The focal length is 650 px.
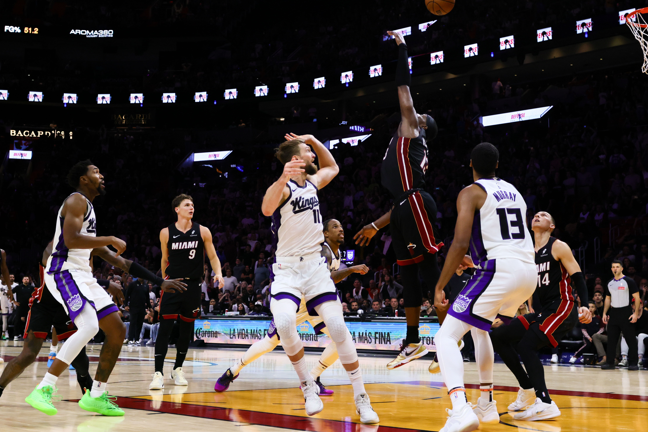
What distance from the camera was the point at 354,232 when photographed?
20738mm

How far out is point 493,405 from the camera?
5463 mm

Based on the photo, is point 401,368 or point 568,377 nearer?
point 568,377

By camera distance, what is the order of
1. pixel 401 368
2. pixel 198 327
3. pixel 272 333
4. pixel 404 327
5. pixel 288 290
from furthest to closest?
pixel 198 327 → pixel 404 327 → pixel 401 368 → pixel 272 333 → pixel 288 290

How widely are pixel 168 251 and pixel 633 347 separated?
8.77 metres

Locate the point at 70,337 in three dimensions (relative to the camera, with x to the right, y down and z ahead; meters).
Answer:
(-2.12, 1.02, 5.40)

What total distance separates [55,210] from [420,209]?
998 inches

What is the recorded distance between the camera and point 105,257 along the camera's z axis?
590 cm

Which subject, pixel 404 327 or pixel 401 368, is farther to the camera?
pixel 404 327

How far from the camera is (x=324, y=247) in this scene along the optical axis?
24.6 ft

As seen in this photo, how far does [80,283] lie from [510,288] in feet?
11.5

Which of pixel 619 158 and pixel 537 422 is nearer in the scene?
pixel 537 422

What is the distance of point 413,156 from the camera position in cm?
615

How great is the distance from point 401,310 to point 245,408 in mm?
9354

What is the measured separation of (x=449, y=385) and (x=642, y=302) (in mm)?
10147

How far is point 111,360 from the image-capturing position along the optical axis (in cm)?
549

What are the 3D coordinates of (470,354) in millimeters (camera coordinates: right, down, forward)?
(2981, 2831, 13268)

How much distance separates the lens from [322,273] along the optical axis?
5579 mm

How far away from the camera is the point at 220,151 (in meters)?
31.6

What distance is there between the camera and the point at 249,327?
54.7 feet

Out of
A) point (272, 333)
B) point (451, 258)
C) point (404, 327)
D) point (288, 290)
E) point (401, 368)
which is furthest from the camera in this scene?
point (404, 327)

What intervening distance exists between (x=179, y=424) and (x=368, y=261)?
14960 mm

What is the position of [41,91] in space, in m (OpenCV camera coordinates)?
(-14.38, -6.36, 32.80)
